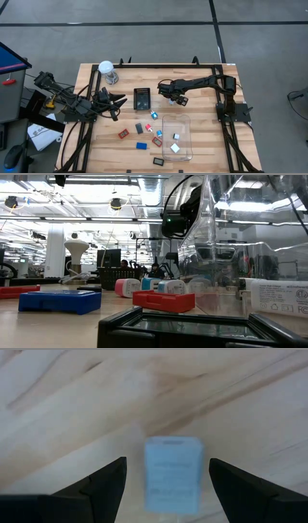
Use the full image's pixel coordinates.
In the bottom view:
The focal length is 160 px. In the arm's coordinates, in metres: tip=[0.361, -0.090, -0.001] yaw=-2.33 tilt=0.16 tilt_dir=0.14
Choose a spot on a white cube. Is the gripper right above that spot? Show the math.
White cube: pixel (174, 473)
Where the gripper would land: (169, 463)
Gap right in the picture ~ 0.004 m
Gap up in the picture ~ 0.001 m
Picture right, in the arm's axes = (cos(yaw), sin(yaw)) = (cos(-2.33), sin(-2.33)) = (-0.688, -0.725)
Picture up, in the arm's axes = (-sin(yaw), cos(yaw)) = (0.725, -0.688)
Move = gap right * picture right + gap up * picture up = 0.004 * (-0.688, -0.725) + 0.001 * (0.725, -0.688) = (-0.002, -0.004) m
Target = tip + move = (0.361, -0.090) + (-0.002, -0.004) = (0.359, -0.094) m
Length of the move = sqrt((-0.002)**2 + (-0.004)**2) = 0.004 m
Lined up (within 0.02 m)? 0.004 < 0.02, so yes
